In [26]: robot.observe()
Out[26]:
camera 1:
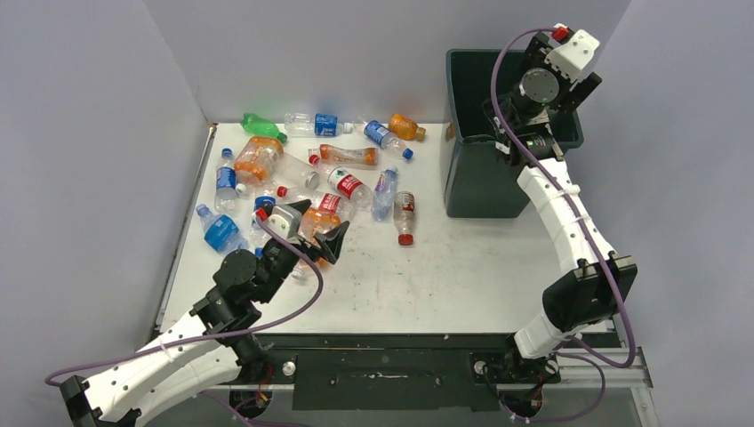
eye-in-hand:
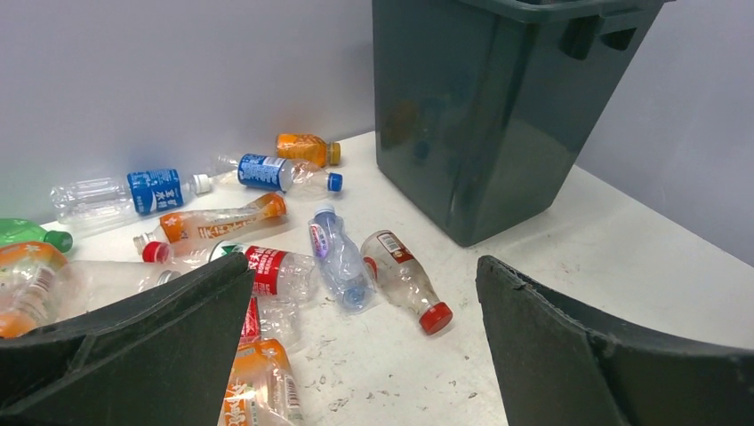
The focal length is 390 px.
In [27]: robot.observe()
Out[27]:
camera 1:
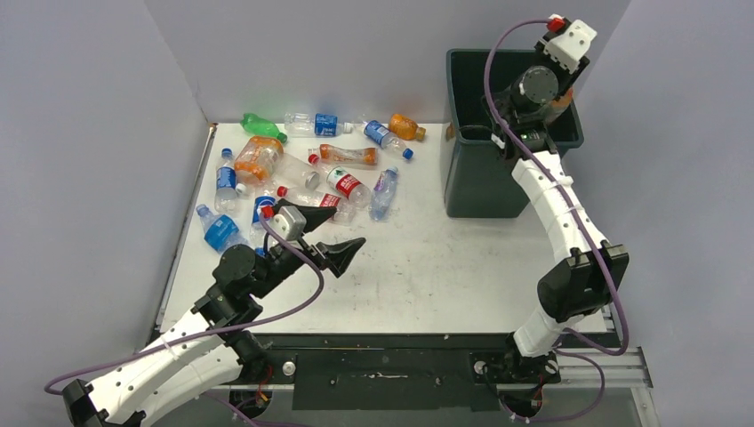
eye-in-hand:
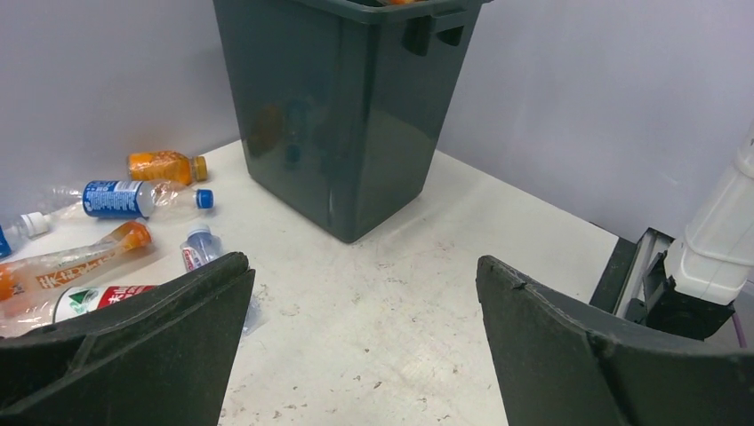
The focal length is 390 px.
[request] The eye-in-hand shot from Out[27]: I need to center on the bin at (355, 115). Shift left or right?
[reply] left
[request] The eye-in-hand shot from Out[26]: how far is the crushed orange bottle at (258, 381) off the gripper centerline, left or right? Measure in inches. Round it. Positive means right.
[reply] -4
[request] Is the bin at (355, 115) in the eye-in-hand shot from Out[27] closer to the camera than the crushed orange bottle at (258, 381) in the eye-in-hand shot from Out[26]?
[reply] No.
